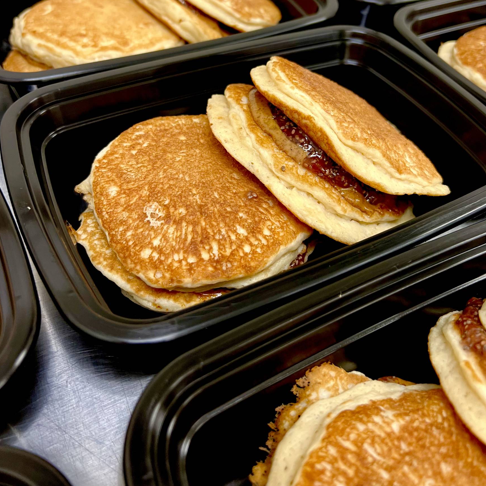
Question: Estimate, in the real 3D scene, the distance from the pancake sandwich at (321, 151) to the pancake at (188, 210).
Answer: 60 mm.

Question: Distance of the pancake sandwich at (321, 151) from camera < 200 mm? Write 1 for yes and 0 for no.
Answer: 0

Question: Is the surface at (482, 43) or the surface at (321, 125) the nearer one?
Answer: The surface at (321, 125).

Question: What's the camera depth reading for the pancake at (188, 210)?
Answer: 249 mm.

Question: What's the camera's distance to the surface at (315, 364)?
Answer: 211 mm.

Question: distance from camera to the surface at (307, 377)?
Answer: 210 mm.

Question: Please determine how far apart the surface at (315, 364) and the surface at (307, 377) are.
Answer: 5 mm.

